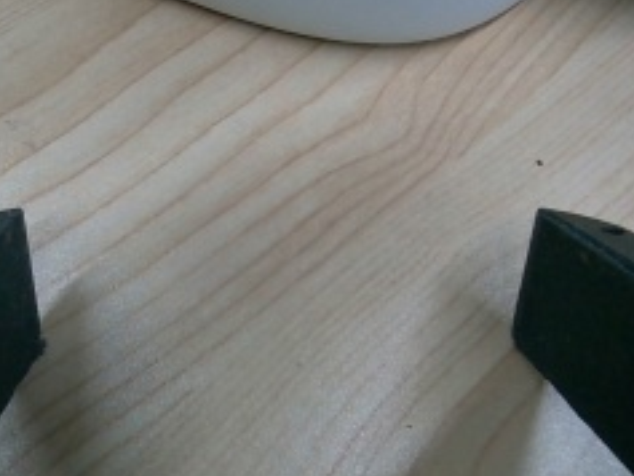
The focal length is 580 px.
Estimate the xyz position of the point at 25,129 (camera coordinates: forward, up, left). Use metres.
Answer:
(0.109, 0.022, 0.058)

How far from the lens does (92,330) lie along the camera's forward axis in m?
0.09

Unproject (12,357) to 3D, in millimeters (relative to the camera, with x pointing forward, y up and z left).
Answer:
(78, -17, 44)

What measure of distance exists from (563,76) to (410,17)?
0.04 meters

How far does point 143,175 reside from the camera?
0.356 ft

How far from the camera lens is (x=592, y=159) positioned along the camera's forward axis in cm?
12.4

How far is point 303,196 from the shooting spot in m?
0.11

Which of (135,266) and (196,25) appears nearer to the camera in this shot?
(135,266)

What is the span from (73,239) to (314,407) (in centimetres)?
5.2

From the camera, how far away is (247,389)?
0.09m

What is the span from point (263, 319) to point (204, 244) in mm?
18

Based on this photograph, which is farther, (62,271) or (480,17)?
(480,17)

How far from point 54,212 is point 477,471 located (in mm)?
85

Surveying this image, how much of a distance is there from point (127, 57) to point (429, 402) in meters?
0.09

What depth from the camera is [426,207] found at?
0.11m

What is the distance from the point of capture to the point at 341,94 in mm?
123

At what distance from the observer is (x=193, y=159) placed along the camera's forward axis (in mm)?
111

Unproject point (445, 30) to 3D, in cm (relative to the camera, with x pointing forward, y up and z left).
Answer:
(12.7, 4.3, -2.6)

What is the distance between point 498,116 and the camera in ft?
0.41

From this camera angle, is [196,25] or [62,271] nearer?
[62,271]
